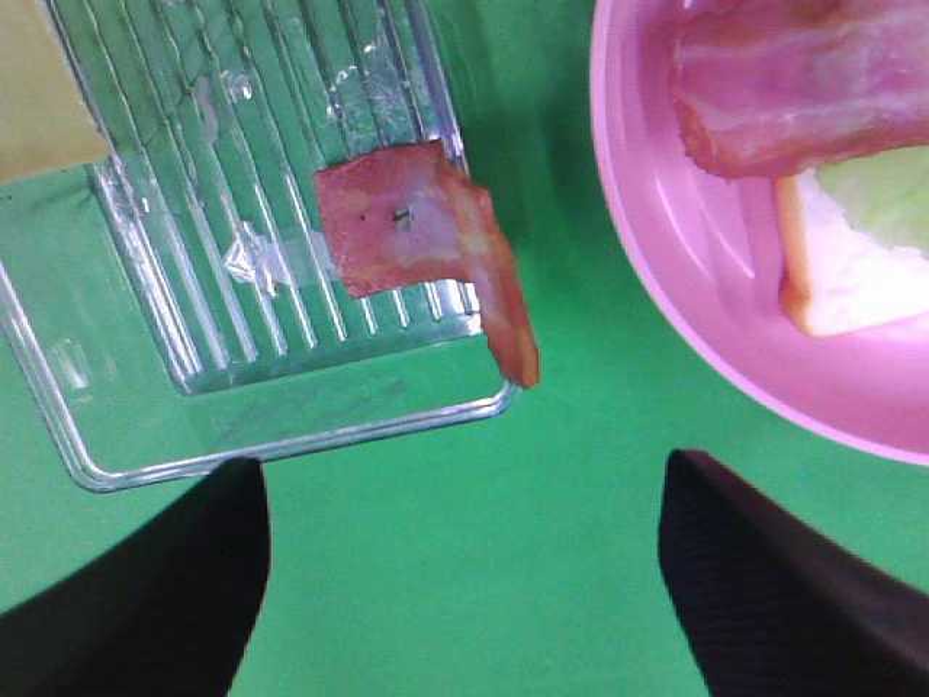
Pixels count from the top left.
(1) Where is the pink plate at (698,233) vertically relative to where my hand is pointing, in the wrist camera image?
A. up 22 mm
B. down 22 mm
Solution: A
(2) How far ahead, along the approach direction, is the cheese slice at (50,134) from the gripper fingers?
A. 79 mm
B. 116 mm
Solution: B
(3) Question for the scene: gripper goes 45 mm ahead in its facing direction — is the pink plate still beyond it?
A. No
B. Yes
Solution: B
(4) Tell me the along-axis distance from the gripper's tips to the bread slice at (849,279).
A. 77 mm
B. 39 mm
Solution: A
(5) need to line up on the bread slice at (849,279), how much each way
A. left 103 mm, then up 14 mm
B. right 103 mm, then up 14 mm
Solution: B
(6) In this picture, the cheese slice at (50,134) is left of the gripper or right?
A. left
B. right
Solution: A
(7) How big is the sideways gap from the hand to the pink plate, and which way?
A. left 69 mm
B. right 69 mm
Solution: B
